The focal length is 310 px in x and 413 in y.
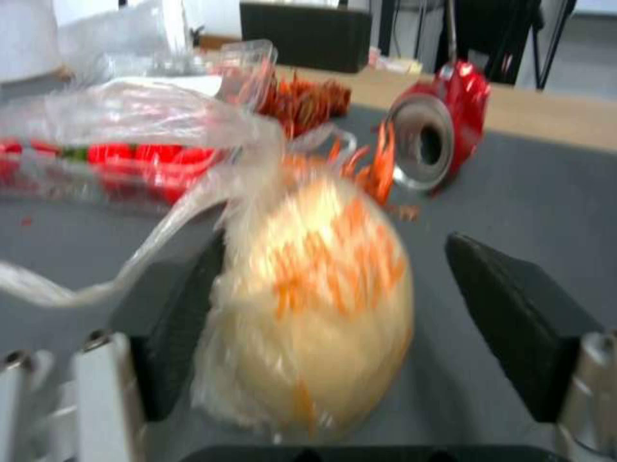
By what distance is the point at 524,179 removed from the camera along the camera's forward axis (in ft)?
0.828

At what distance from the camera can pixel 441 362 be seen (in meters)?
0.126

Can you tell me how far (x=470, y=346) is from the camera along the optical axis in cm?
13.2

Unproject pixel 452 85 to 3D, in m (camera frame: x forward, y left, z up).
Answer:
(0.271, -0.126, 0.098)

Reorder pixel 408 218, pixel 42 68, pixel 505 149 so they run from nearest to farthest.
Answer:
1. pixel 408 218
2. pixel 505 149
3. pixel 42 68

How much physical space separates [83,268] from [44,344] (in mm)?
41

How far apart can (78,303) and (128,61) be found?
0.909ft

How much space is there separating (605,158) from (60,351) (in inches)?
16.85

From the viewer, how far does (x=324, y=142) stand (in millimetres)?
285

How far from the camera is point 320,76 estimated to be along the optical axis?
529mm

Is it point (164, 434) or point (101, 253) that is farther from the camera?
point (101, 253)

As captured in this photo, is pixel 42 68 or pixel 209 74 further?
pixel 42 68

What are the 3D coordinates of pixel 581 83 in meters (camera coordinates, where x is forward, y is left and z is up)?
(1.993, -1.774, 0.741)

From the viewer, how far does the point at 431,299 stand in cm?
15.2

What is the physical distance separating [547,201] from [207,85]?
1.003 feet

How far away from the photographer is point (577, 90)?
202.2cm

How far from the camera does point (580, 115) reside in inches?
16.33

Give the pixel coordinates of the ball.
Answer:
(315,301)
